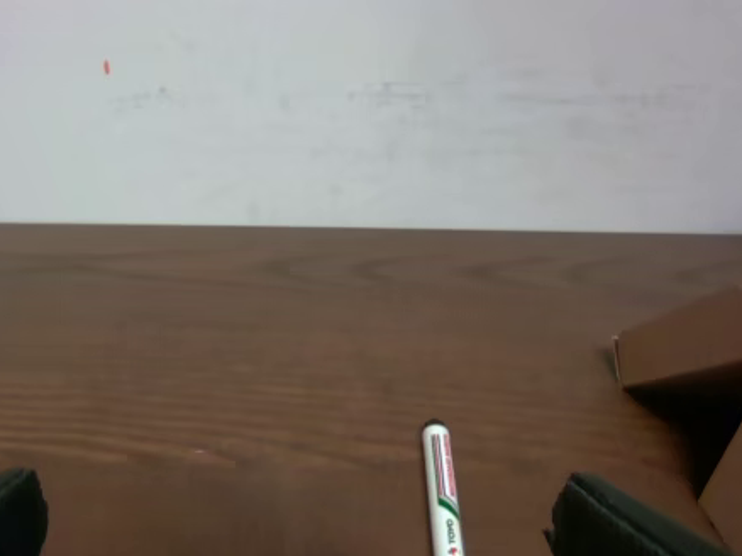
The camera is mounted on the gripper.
1. Is the target, the box at (698, 355), left or right of where the fingers are? Tell me briefly.
In the photo, the box at (698, 355) is found to the right of the gripper.
